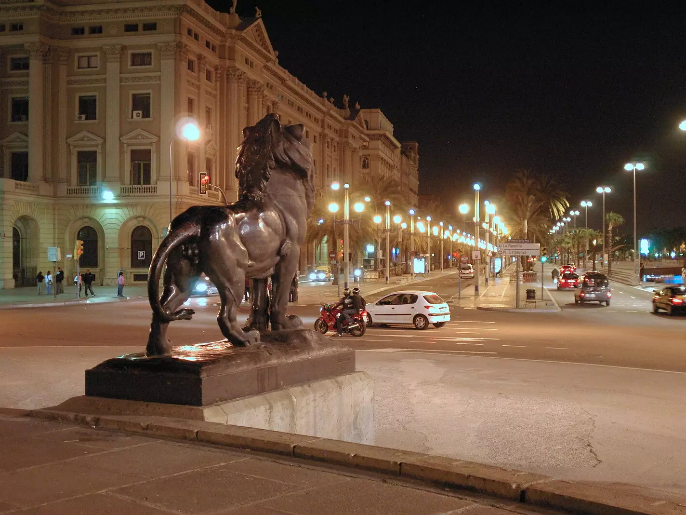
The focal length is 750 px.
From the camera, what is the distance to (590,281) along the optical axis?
42.9 m

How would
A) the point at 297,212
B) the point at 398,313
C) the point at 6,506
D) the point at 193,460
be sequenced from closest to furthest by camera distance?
the point at 6,506, the point at 193,460, the point at 297,212, the point at 398,313

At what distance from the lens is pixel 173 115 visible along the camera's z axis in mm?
56508

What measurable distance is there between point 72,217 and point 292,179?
51274mm

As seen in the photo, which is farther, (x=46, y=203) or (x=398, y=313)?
(x=46, y=203)

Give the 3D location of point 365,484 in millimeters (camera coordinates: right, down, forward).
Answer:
(166, 1646, 5453)

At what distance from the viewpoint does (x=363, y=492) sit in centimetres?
527

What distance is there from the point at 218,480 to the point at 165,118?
53736 mm

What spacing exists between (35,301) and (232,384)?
35.1m

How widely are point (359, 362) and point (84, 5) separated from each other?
49.4m

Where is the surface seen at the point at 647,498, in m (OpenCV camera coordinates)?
(1.98, 1.56, 4.88)

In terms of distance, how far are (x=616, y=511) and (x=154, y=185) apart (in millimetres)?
53966

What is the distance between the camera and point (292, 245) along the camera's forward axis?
8.91 m

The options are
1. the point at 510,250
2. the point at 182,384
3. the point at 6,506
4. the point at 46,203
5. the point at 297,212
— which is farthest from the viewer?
the point at 46,203

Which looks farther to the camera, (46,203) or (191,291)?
(46,203)

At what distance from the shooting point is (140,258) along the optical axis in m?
57.3

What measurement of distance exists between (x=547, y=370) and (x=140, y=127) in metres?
47.5

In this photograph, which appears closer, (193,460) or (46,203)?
(193,460)

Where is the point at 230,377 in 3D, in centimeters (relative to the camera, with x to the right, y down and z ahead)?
(-112, 119, 744)

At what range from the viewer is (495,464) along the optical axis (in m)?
8.25

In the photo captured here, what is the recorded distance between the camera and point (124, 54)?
57.0 meters

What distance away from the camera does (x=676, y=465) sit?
8.26 meters

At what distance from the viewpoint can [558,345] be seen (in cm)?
2112
